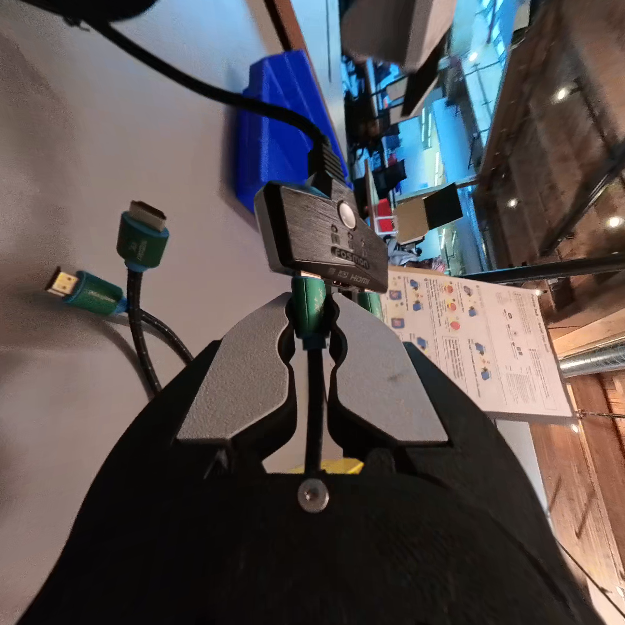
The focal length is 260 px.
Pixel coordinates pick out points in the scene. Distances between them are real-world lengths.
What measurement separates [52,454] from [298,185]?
0.201 metres

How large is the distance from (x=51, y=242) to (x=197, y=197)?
14.7 centimetres

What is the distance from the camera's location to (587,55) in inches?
125.32

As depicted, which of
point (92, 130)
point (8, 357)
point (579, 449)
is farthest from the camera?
point (579, 449)

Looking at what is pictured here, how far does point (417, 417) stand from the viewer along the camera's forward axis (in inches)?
2.71

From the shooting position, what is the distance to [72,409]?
0.160 metres

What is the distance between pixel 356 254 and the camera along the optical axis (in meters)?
0.143

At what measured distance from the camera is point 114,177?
0.200 meters

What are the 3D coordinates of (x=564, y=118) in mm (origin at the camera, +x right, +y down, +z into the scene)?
(3984, -3064, 4138)

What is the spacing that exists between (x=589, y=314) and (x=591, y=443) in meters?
2.218

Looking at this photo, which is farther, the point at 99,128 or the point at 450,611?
the point at 99,128

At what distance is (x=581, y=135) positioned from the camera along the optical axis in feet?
12.635

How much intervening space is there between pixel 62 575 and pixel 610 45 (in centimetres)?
568.5

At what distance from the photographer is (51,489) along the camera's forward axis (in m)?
0.147

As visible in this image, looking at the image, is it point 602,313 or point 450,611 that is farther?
point 602,313

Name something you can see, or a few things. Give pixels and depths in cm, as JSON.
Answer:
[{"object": "green HDMI plug", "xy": [309, 311], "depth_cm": 11.4}, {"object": "switch", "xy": [321, 236], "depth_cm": 12.4}]

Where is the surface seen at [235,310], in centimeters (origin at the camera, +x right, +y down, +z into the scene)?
(-9.3, -0.2, 31.9)

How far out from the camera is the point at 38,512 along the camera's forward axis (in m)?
0.141
